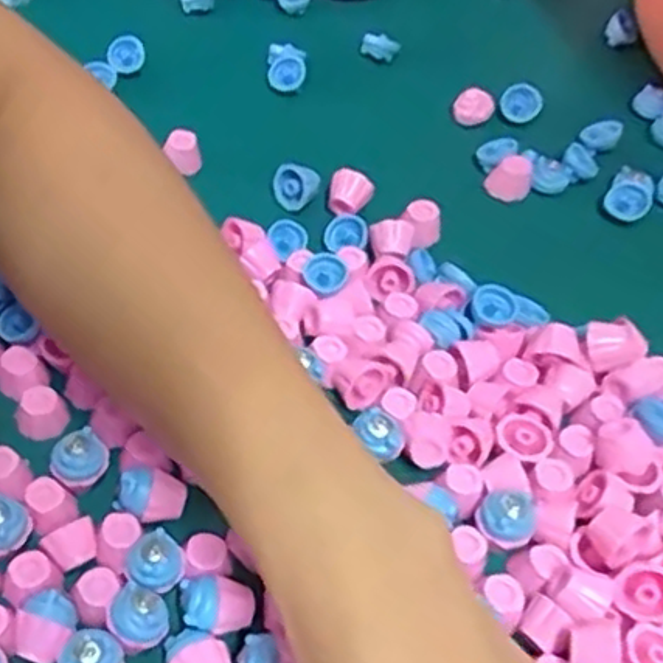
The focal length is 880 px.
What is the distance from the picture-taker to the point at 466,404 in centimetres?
35.1

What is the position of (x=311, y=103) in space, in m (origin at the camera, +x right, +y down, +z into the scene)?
(-0.014, -0.124, 0.509)

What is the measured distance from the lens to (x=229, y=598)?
282 mm

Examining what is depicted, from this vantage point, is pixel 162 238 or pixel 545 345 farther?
pixel 545 345

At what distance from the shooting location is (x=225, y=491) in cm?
22.6

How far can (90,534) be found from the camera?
11.38 inches

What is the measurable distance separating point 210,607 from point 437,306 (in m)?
0.165

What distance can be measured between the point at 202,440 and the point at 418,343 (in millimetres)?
151

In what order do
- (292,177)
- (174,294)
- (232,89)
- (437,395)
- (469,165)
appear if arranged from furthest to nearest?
(232,89) > (469,165) > (292,177) > (437,395) > (174,294)

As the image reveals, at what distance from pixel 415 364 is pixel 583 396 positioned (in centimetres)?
6.9

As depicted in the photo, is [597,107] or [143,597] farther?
[597,107]

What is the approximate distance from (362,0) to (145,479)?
350 millimetres

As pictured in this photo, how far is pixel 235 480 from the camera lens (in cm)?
22.2

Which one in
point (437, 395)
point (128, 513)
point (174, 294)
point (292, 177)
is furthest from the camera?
point (292, 177)

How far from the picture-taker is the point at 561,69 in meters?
0.524

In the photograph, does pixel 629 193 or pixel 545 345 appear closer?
pixel 545 345

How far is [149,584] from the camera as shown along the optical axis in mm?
278

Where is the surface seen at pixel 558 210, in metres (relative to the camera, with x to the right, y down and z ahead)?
(0.105, -0.055, 0.457)

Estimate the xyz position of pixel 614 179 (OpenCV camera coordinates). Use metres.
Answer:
(0.129, -0.069, 0.455)

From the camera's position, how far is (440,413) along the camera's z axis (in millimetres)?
346

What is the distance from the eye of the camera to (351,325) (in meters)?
0.367

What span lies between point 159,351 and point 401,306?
0.157 metres

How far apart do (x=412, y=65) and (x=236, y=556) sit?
314mm
